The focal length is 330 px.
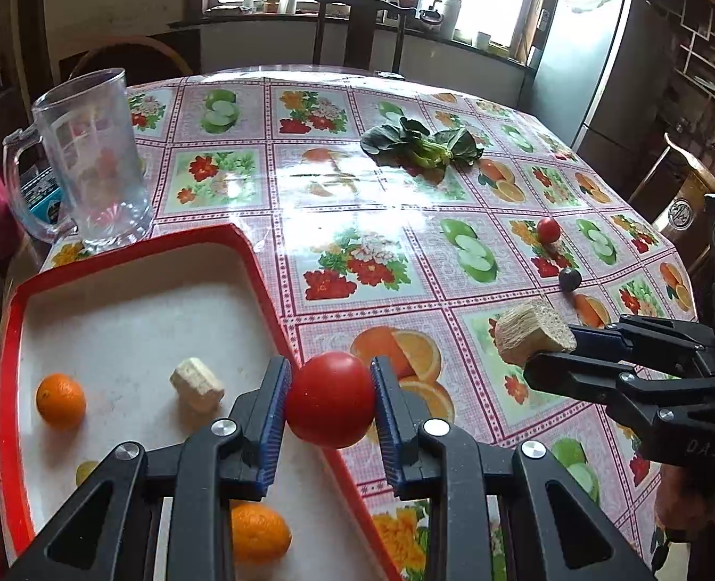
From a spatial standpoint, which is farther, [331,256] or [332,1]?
[332,1]

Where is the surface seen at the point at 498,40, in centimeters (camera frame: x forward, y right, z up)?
(134.1, 85.0, 140.3)

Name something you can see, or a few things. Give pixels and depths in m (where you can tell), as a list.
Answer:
- clear jug (90,155)
- red tomato (330,398): 0.100 m
- red tray (253,272): 0.221 m

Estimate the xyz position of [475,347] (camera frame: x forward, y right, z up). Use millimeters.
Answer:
(245, 94, -45)

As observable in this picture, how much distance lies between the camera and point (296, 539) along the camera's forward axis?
0.456ft

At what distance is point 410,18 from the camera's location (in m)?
1.184

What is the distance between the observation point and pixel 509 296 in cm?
28.9

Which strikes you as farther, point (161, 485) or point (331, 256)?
point (331, 256)

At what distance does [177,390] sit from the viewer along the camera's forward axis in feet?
0.538

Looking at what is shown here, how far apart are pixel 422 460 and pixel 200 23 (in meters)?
1.717

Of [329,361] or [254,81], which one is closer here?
[329,361]

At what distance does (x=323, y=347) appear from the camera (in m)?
0.222

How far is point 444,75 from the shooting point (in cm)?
139.3

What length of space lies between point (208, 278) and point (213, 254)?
21mm

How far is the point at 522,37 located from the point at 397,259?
200.3 centimetres

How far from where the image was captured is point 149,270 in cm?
21.7

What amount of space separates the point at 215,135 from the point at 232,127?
0.025m

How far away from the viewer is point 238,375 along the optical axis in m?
0.195
